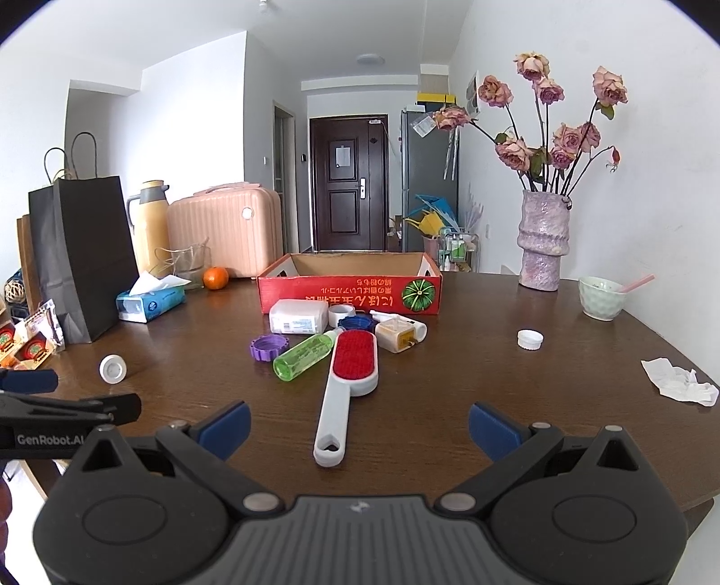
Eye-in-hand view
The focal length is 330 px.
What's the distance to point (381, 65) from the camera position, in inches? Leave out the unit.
133.3
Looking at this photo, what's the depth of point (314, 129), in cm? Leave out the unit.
442.8
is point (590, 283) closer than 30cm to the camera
No
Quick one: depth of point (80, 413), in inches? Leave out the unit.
4.8
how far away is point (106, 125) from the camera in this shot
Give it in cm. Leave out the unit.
253.8
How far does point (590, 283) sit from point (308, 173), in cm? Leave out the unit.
477.2
